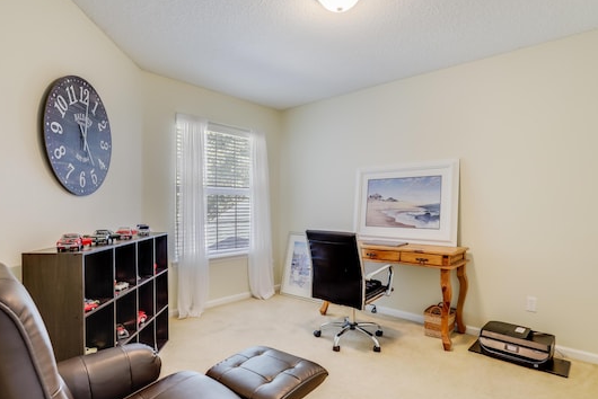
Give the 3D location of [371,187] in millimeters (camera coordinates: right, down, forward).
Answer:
(808, -129, 3706)

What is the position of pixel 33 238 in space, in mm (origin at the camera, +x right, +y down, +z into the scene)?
(-1474, 216, 1674)

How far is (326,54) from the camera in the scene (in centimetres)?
293

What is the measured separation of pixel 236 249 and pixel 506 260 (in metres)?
2.80

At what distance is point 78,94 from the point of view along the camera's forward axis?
80.5 inches

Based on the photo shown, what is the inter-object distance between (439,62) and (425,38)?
0.55 meters

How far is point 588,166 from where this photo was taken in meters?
2.65

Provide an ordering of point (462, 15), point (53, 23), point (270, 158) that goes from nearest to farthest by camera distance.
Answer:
point (53, 23), point (462, 15), point (270, 158)

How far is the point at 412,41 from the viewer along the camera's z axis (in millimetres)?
2739

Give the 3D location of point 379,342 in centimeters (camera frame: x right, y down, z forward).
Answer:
(70, 126, 286)

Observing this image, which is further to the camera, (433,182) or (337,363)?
(433,182)

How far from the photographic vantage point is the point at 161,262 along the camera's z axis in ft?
9.19

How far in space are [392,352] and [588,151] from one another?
218 cm

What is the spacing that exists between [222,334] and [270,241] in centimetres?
151

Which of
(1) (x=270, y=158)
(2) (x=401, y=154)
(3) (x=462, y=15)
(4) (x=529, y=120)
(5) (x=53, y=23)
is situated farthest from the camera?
(1) (x=270, y=158)

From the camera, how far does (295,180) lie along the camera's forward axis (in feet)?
14.6

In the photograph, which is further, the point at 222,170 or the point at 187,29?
the point at 222,170

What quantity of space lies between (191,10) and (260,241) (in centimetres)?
266

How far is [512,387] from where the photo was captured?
220cm

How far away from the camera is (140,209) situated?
3.09 m

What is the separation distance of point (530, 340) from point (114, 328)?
2.96 m

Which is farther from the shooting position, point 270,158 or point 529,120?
point 270,158

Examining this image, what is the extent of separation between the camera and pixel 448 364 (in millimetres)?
2485
